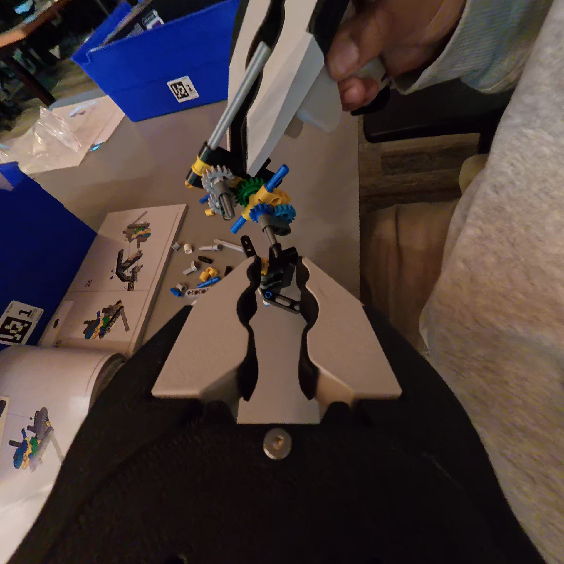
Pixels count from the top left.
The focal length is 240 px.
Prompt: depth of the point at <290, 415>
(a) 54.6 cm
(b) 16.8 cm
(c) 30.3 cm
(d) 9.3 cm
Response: (b) 16.8 cm

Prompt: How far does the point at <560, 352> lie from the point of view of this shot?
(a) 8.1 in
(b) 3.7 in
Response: (b) 3.7 in

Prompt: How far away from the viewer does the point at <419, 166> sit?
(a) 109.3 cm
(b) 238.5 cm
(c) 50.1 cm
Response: (a) 109.3 cm

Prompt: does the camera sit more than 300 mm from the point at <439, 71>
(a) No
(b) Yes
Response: (a) No

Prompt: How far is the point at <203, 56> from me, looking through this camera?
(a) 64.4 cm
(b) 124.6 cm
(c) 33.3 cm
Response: (c) 33.3 cm

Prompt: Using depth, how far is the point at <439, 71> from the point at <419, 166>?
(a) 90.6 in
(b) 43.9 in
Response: (b) 43.9 in

